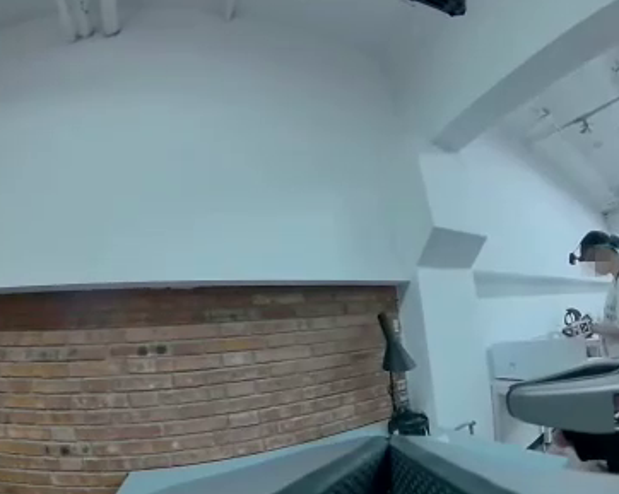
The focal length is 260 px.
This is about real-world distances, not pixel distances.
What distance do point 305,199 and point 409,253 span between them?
536 millimetres

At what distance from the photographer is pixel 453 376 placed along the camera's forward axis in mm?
971

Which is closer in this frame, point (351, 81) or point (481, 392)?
point (481, 392)

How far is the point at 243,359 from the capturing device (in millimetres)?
969

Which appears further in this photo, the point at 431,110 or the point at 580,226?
the point at 580,226

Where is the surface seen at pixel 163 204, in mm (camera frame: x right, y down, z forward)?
(-539, -169, 968)

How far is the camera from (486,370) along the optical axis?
1.03m

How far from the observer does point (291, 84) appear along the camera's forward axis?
1361 millimetres

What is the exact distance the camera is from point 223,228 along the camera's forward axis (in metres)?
1.00

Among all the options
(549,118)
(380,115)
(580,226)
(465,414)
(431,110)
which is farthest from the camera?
(580,226)

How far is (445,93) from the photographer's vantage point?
1188mm

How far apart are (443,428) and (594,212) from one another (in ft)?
17.35

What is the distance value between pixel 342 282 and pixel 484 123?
43.12 inches

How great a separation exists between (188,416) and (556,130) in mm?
3809

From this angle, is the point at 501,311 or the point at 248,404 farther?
the point at 501,311

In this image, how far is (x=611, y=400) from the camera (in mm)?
61

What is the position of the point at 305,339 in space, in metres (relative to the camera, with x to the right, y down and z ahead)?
(-0.029, 0.385, 1.059)

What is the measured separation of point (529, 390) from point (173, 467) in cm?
116.5

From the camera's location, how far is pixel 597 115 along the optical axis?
1619 millimetres

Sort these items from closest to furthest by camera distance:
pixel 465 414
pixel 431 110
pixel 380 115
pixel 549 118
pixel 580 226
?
pixel 465 414 < pixel 431 110 < pixel 380 115 < pixel 549 118 < pixel 580 226

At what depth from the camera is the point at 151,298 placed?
0.96 metres

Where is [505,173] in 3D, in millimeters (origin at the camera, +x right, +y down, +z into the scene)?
(1675, -755, 1899)

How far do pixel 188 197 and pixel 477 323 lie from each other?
4.770 feet
